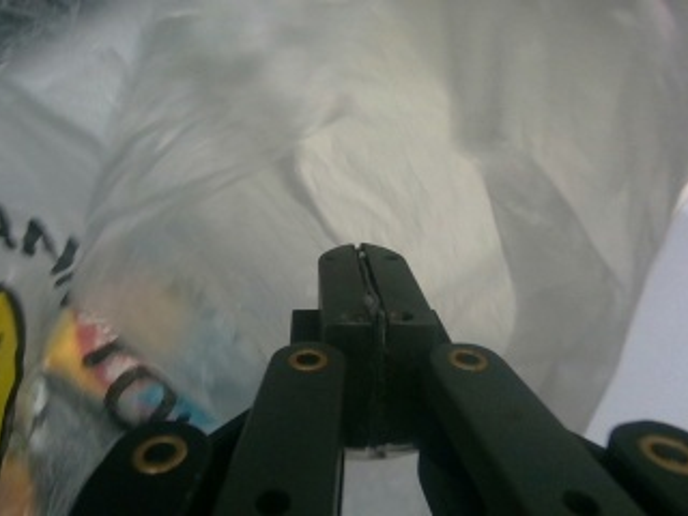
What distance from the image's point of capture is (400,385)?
80 mm

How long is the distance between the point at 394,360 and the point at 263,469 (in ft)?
0.114

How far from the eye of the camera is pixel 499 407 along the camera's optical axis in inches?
2.43

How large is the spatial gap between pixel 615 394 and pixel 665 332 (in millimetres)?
50

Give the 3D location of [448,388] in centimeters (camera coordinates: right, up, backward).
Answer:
(1.4, -1.8, -6.6)

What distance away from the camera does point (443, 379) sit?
6.7cm

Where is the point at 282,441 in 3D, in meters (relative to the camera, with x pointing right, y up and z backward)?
(-0.007, -0.022, -0.056)

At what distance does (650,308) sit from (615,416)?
0.071m

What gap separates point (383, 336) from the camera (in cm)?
8.1

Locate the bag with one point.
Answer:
(293, 138)

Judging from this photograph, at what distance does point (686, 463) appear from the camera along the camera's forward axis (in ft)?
0.186

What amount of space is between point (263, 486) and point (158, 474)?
0.041ft

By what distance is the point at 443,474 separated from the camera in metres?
0.067

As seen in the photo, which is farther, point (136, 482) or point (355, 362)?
point (355, 362)

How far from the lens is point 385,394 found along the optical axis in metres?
0.080

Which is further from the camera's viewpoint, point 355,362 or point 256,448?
point 355,362

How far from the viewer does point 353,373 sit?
0.081m
